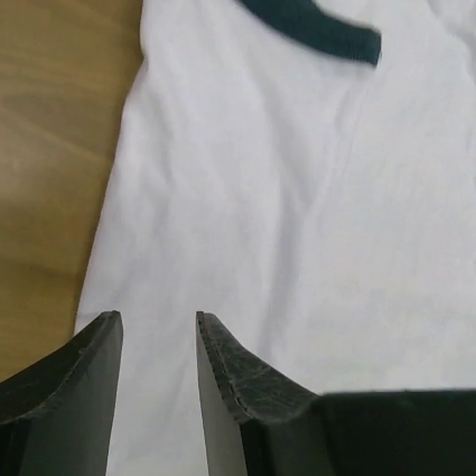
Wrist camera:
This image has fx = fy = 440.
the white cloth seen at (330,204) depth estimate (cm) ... 24.0
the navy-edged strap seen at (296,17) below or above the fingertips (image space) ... above
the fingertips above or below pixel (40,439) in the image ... above
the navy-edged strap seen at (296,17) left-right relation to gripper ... right
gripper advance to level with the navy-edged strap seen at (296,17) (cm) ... 15.5
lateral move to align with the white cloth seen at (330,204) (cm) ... 9.2 right
